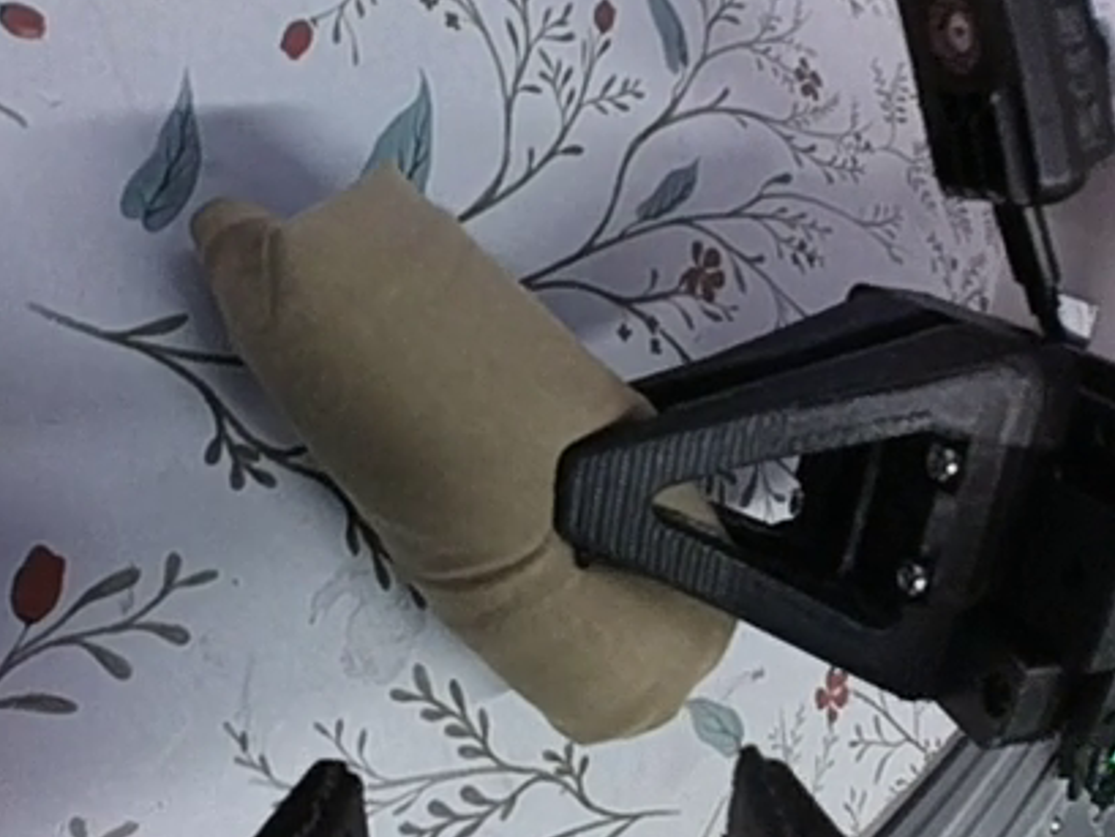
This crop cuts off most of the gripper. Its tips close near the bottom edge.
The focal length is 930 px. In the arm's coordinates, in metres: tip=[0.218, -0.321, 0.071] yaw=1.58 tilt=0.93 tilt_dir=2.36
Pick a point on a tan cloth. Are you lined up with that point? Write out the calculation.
Tan cloth: at (429, 383)
Where the gripper would land if it went straight down: (276, 691)
Offset right in the picture ~ 0.007 m
Offset up in the picture ~ 0.050 m
Picture right, in the arm's axes = (cos(yaw), sin(yaw)) = (cos(1.58), sin(1.58)) = (-0.009, 1.000)
Picture up, in the arm's axes = (-sin(yaw), cos(yaw)) = (-1.000, -0.009)
Move = offset right * picture right + offset up * picture up = 0.007 * (-0.009, 1.000) + 0.050 * (-1.000, -0.009) = (-0.050, 0.007) m
Goal = tip + move = (0.218, -0.321) + (-0.050, 0.007) = (0.168, -0.314) m
Distance to move = sqrt((-0.050)**2 + 0.007**2) = 0.050 m
Lined up (within 0.02 m)? 0.050 >= 0.02, so no
